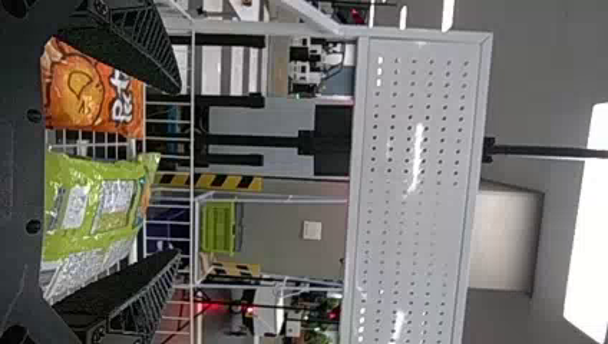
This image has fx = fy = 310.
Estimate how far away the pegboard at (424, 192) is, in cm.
46.5
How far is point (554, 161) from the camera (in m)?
2.01
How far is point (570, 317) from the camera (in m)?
1.68
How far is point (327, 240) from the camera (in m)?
2.21
